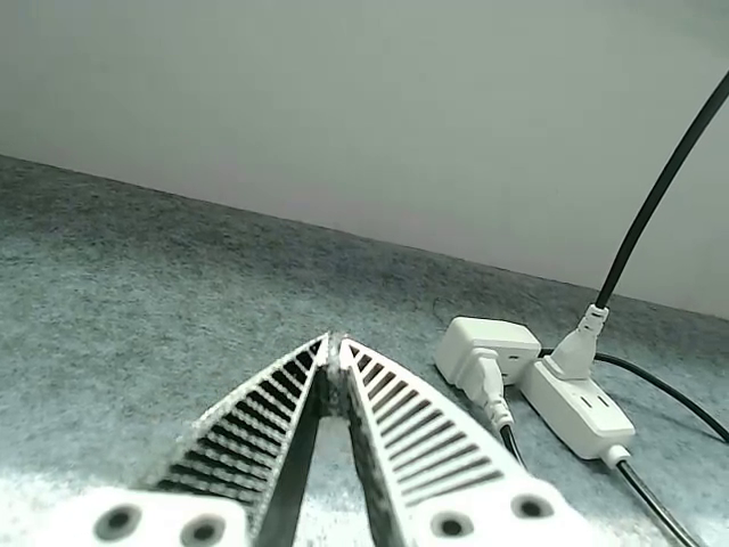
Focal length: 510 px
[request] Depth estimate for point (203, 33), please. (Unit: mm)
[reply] 301 millimetres
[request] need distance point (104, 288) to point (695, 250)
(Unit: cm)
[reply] 45.3 centimetres
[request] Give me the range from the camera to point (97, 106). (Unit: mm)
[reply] 311 millimetres
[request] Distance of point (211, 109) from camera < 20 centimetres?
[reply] no
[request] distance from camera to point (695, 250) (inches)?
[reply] 17.4 inches
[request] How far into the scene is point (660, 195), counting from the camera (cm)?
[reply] 22.0 centimetres
